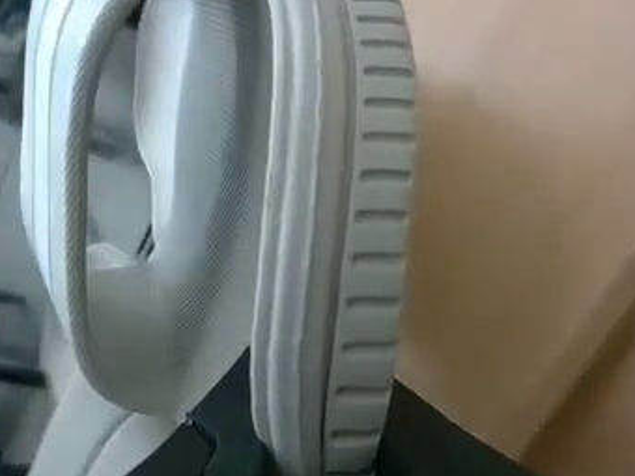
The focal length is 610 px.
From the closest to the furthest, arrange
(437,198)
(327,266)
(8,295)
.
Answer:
(327,266) → (437,198) → (8,295)

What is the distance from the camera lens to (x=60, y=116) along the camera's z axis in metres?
0.103

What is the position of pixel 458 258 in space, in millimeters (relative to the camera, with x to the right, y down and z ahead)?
(38, 6, 171)

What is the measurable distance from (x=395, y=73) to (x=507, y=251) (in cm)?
9.1

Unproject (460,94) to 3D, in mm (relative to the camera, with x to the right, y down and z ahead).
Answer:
(41, -42, 188)

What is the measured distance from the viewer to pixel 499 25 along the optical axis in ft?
0.610

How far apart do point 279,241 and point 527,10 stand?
0.450ft

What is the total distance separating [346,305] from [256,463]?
0.073 ft

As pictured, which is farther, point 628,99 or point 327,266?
point 628,99

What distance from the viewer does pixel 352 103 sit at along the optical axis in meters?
0.080

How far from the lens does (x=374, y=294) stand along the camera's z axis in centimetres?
7.7

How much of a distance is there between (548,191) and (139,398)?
0.360 ft

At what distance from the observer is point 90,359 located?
0.113m

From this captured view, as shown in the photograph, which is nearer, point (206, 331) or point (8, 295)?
point (206, 331)

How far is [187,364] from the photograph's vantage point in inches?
4.93

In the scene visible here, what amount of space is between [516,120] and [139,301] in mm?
111

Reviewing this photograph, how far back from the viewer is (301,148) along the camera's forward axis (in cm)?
7.7

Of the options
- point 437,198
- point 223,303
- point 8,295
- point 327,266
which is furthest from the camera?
point 8,295

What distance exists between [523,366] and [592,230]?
0.115 feet

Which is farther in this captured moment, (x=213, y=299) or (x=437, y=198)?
(x=437, y=198)

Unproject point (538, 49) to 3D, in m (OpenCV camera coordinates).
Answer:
(0.058, -0.050, 0.173)

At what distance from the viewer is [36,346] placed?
3.045m

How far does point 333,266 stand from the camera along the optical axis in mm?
77
